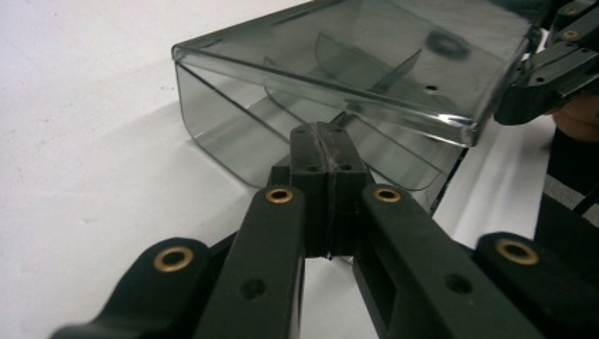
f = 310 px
Please report the distance between the lens and the spot at pixel 45,157. Report lengths in inches.
=> 5.5 inches.
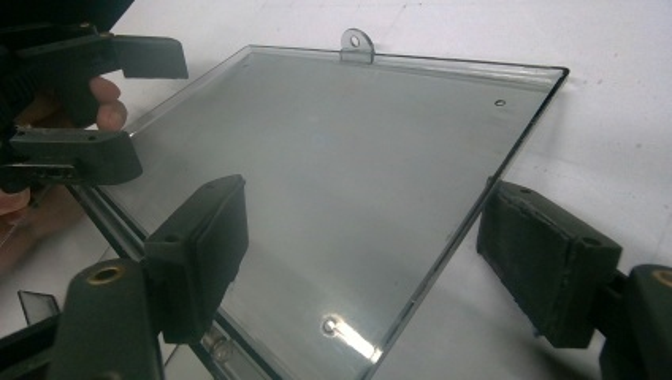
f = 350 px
Please report the distance between the lens and the spot at pixel 221,129. Report lengths in inches.
=> 7.7 inches.
